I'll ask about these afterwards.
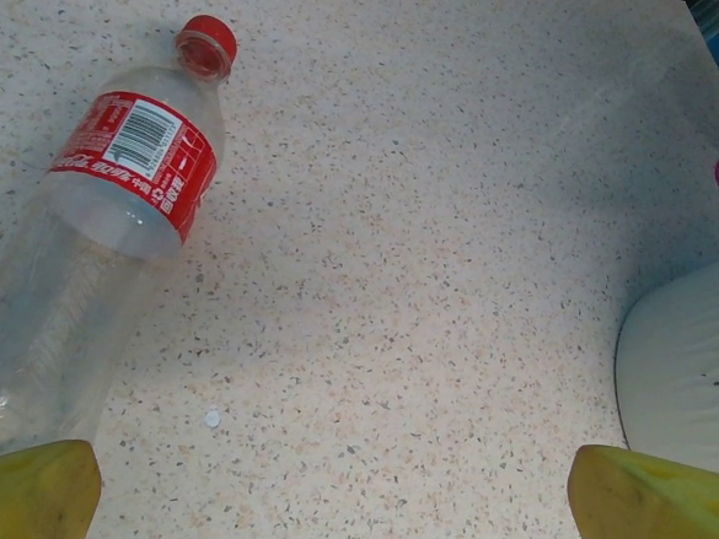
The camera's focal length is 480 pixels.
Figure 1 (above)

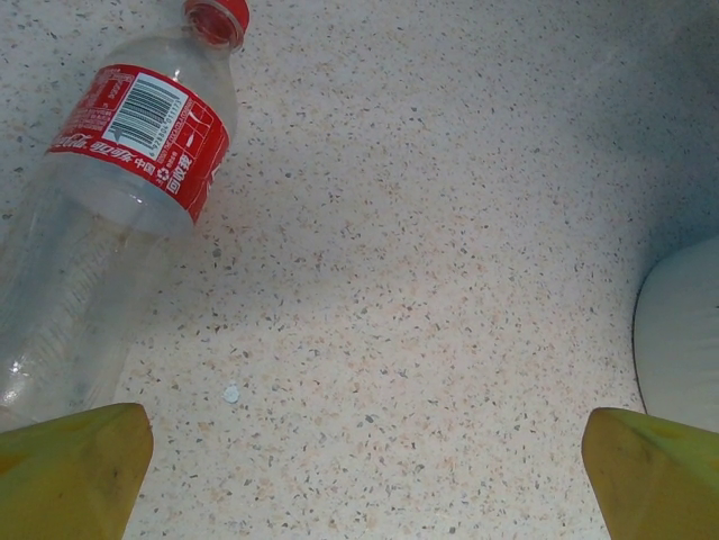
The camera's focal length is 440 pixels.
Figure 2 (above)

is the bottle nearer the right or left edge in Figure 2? left
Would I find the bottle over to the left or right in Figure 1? left
